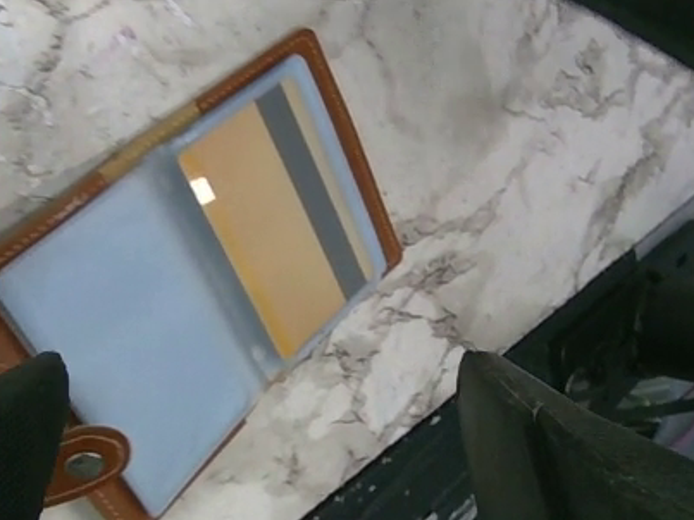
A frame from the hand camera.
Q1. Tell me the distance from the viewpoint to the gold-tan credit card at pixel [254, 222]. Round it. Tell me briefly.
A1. The distance from the camera to the gold-tan credit card at pixel [254, 222] is 25 cm.

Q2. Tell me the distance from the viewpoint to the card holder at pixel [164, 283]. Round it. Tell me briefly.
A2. The distance from the camera to the card holder at pixel [164, 283] is 23 cm.

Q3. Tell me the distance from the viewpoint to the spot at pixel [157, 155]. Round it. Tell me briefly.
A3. The distance from the camera to the spot at pixel [157, 155] is 23 cm.

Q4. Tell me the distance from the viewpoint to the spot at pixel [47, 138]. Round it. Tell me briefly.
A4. The distance from the camera to the spot at pixel [47, 138] is 21 cm.

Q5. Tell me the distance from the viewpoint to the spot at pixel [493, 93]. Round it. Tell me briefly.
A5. The distance from the camera to the spot at pixel [493, 93] is 36 cm.

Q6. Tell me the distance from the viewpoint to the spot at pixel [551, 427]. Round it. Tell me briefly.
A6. The distance from the camera to the spot at pixel [551, 427] is 10 cm.

